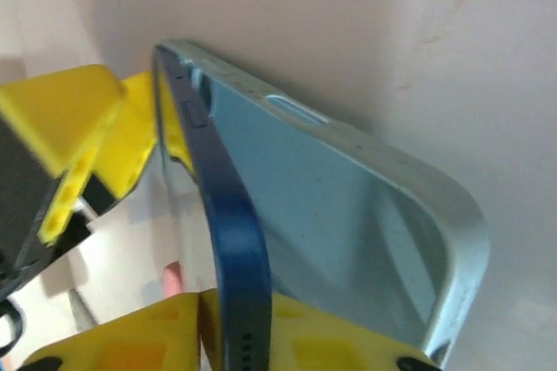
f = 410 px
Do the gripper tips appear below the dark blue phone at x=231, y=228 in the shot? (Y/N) Y.
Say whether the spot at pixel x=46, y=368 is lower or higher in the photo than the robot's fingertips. Lower.
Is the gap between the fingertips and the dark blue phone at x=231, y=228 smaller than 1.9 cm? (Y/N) N.
